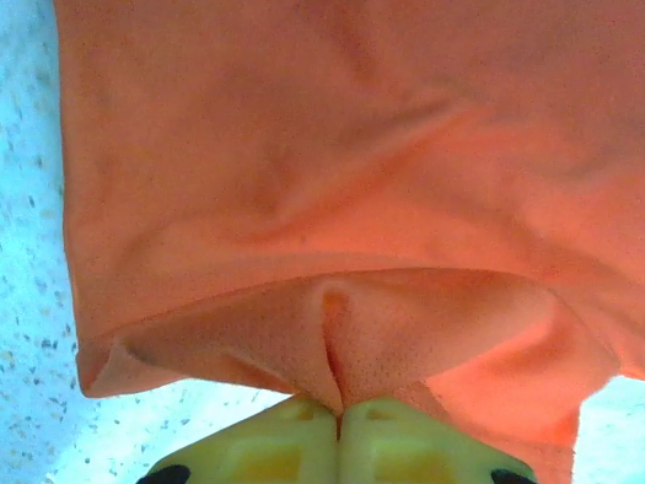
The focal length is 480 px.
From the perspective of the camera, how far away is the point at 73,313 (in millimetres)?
175

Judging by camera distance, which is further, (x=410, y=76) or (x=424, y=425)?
(x=410, y=76)

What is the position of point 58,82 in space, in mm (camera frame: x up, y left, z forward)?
(53, 88, 159)

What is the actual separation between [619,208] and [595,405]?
10.5 cm

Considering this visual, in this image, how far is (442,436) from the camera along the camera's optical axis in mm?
71

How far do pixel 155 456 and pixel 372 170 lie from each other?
5.64 inches

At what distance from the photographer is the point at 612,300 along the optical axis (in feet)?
0.685

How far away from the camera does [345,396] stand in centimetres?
8.6

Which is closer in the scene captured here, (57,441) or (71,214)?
(71,214)

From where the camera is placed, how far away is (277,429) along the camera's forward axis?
74 millimetres

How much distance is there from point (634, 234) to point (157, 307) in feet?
0.662

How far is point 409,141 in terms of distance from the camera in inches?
7.09

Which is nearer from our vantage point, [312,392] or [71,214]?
[312,392]

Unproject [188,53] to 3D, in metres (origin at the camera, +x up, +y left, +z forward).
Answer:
(0.064, 0.046, 0.164)

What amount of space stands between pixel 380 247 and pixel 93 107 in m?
0.111

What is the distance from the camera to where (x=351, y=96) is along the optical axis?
0.176 meters

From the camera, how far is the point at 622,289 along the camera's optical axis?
0.210 m

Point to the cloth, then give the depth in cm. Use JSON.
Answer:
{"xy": [369, 181], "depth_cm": 17.9}
